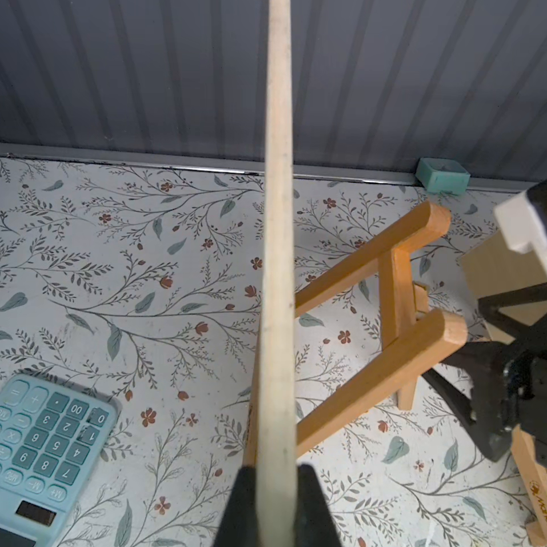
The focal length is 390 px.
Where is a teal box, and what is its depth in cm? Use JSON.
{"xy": [441, 174], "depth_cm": 55.9}
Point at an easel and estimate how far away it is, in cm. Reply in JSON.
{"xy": [392, 372], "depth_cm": 21.6}
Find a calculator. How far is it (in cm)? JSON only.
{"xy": [9, 470], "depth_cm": 34.9}
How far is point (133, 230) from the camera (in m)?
0.511
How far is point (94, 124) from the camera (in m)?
0.557
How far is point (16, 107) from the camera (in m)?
0.538
